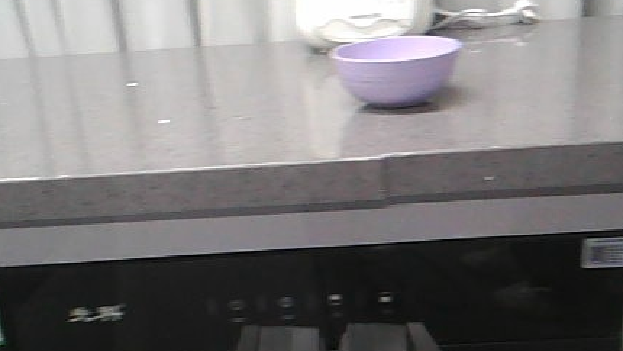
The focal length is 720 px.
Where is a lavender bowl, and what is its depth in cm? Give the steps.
Location: (397, 71)
Edge pixels: (338, 71), (451, 71)
Span in the image = 451 - 338 = 113 px
True span ≈ 11.2 cm
Depth = focal length × true span / span in the image = 720 × 11.2 / 113 = 71.4 cm
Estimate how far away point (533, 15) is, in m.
1.138
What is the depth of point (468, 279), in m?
0.652
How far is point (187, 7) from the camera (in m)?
1.202
